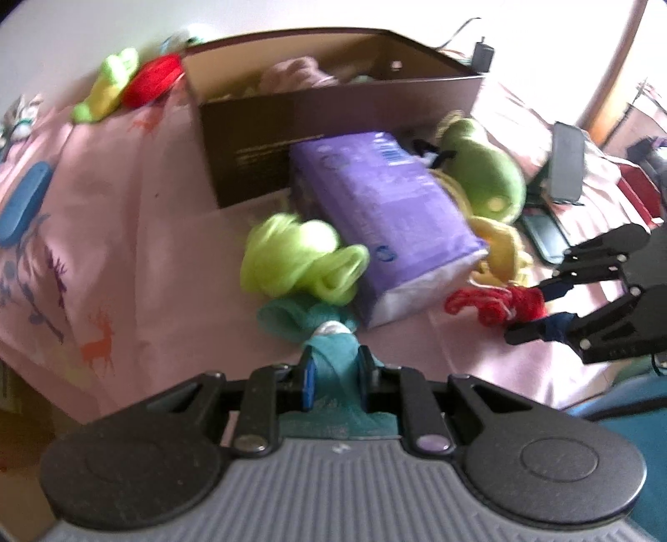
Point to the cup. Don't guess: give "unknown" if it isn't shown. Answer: unknown
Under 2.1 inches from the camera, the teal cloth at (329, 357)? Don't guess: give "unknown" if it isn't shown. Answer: No.
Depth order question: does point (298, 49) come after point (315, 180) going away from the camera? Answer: Yes.
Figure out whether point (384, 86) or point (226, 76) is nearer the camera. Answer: Point (384, 86).
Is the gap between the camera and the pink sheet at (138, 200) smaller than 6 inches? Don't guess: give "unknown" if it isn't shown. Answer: No.
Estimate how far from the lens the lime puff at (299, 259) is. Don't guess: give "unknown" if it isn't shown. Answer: 6.8 inches.
